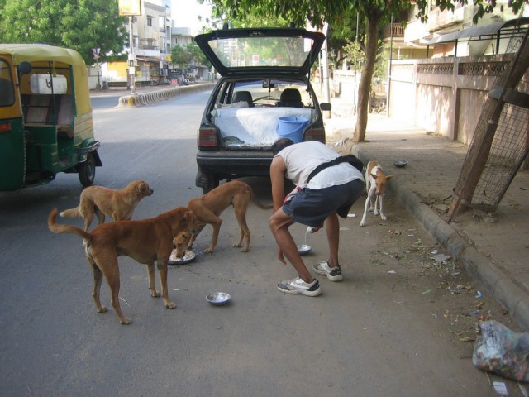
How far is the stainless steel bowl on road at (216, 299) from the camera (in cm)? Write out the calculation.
Edge pixels: (205, 298), (231, 298)
Actual span ~ 21.4 cm
Apparent span = 231 - 205 = 26 px
Focal length ~ 520 px
Distance from the camera = focal length * actual span / apparent span = 520 * 21.4 / 26 = 428.0 cm
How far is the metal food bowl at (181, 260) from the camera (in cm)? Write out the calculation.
Edge pixels: (169, 257), (195, 257)
Actual span ~ 27.0 cm
Apparent span = 195 - 169 = 26 px
Distance from the camera = focal length * actual span / apparent span = 520 * 27.0 / 26 = 540.0 cm
